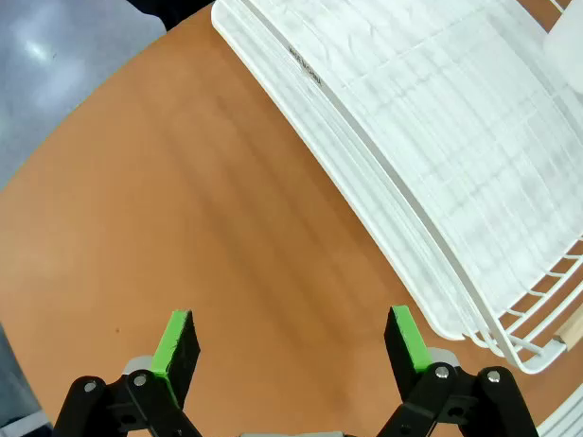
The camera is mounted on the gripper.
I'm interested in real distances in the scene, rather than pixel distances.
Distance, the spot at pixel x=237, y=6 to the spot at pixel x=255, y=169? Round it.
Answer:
Just about 18 centimeters.
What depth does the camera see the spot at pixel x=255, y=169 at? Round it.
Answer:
Roughly 31 centimeters.
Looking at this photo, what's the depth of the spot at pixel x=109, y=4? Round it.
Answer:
It's roughly 129 centimeters from the lens.
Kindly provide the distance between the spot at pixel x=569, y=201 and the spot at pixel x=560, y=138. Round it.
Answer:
Best guess: 7 centimeters.
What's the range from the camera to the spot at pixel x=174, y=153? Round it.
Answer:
It's about 32 centimeters away.
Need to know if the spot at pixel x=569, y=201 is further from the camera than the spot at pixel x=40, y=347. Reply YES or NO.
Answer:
NO
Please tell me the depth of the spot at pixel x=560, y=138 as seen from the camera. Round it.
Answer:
I'd say 28 centimeters.
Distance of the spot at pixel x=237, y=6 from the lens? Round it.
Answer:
The camera is 32 centimeters from the spot at pixel x=237, y=6.
